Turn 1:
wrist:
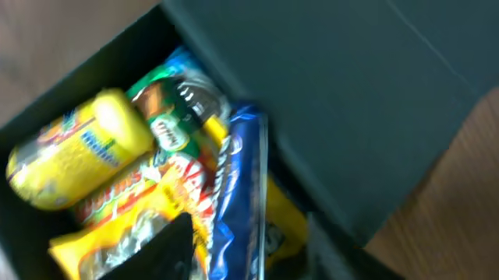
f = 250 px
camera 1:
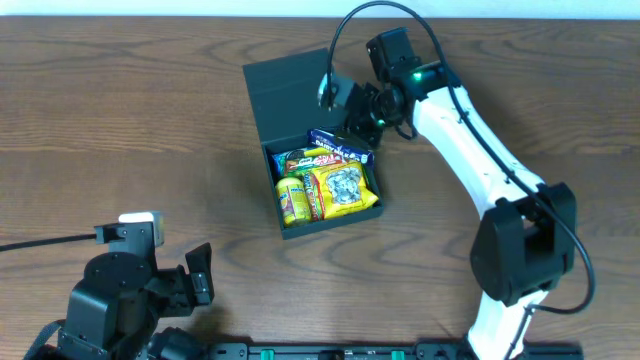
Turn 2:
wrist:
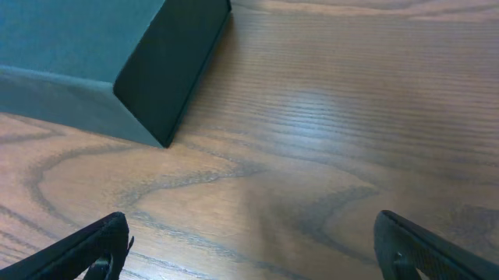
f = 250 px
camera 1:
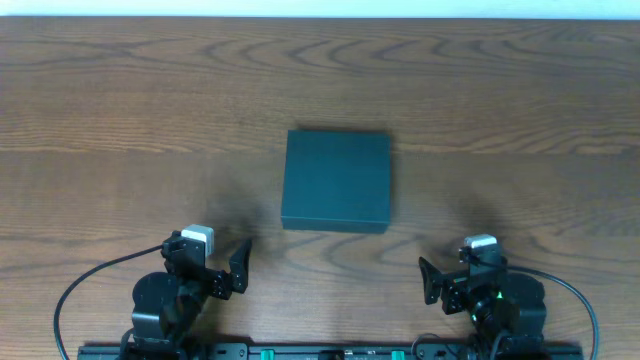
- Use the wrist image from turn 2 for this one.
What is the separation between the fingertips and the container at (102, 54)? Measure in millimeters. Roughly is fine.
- 140 millimetres
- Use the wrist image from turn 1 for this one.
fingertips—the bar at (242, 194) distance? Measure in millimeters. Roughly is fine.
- 39 millimetres
